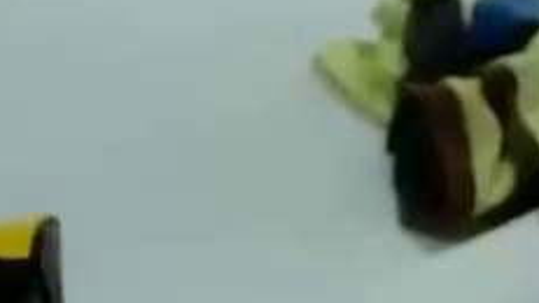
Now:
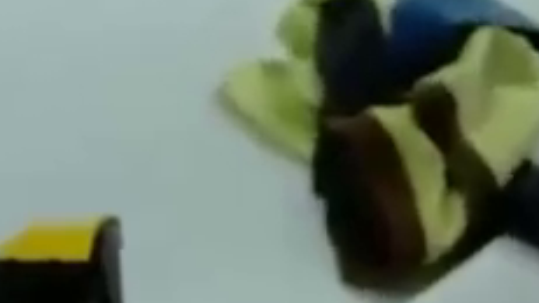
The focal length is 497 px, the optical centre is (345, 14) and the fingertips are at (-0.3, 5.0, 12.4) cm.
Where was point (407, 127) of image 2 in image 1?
[474, 96]
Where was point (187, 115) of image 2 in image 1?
[279, 84]
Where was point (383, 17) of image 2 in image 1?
[466, 11]
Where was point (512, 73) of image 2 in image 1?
out of view
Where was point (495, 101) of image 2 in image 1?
out of view
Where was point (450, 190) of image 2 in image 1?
[503, 157]
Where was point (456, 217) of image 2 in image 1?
[504, 180]
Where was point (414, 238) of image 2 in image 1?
[466, 190]
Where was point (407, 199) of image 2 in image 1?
[464, 152]
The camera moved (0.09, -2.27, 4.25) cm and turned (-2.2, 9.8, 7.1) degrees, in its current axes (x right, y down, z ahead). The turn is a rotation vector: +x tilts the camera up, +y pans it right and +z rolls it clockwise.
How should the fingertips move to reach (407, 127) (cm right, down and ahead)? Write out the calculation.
Match in image 1: (474, 96)
Lens distortion: small
Without the rotation = (474, 96) rotated by (2.2, -9.8, -7.1) degrees = (394, 64)
Parallax in y = 64 - 127 = -63 px
Pixels from centre = 64 - 14 = 50 px
Depth = (focal length * move down - pixels from centre * move ahead) / parallax = (497 * (-2.27) - 50 * 4.25) / (-63) = (-1128.19 - 212.5) / (-63) = -1340.69 / (-63) = 21.3 cm
Right of the camera ≈ 2.7 cm
Down from the camera ≈ 5.0 cm
From the fingertips = (right, down, depth) - fingertips = (2.7, 5.0, 21.3) - (-0.3, 5.0, 12.4) = (3.0, 0.0, 8.9) cm
Between the fingers? no
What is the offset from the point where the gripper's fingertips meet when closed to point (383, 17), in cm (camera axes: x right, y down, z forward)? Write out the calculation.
Match in image 1: (466, 11)
Lens distortion: small
Without the rotation = (466, 11) rotated by (2.2, -9.8, -7.1) degrees = (377, -17)
Parallax in y = -17 - 17 = -34 px
Pixels from centre = -17 - 14 = -31 px
Depth = (focal length * move down - pixels from centre * move ahead) / parallax = (497 * (-2.27) - (-31) * 4.25) / (-34) = (-1128.19 - (-131.75)) / (-34) = -996.44 / (-34) = 29.3 cm
Right of the camera = (x - centre x) * depth / focal length = (383 - 345) * 29.3 / 497 = 2.2 cm
Down from the camera = (y - centre y) * depth / focal length = (17 - 14) * 29.3 / 497 = 0.2 cm
From the fingertips = (right, down, depth) - fingertips = (2.2, 0.2, 29.3) - (-0.3, 5.0, 12.4) = (2.5, -4.8, 16.9) cm
Between the fingers? no
